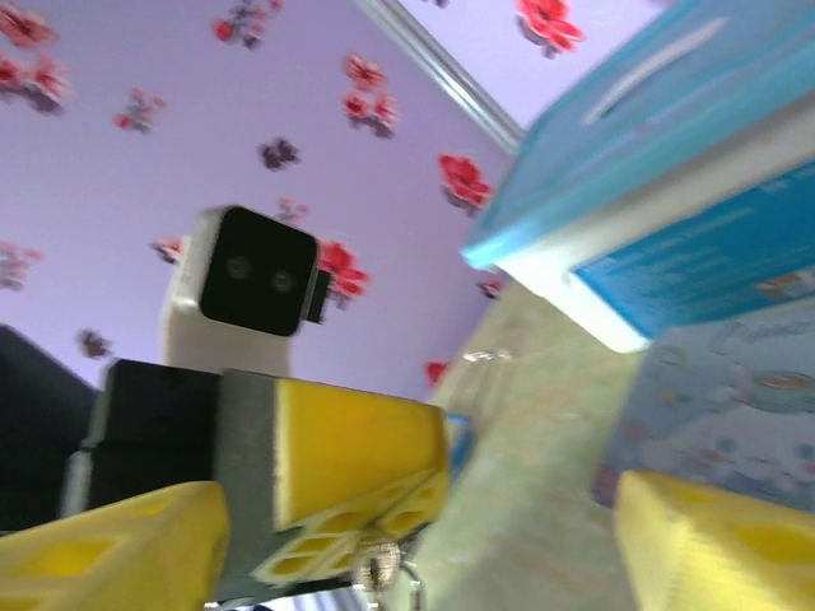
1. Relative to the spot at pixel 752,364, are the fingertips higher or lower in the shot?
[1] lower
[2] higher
1
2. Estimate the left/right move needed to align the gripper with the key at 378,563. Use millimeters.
10 millimetres left
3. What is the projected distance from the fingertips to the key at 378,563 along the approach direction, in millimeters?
17 millimetres
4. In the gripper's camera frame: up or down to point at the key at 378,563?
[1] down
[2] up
1
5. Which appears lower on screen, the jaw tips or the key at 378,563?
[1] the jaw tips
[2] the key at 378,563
2
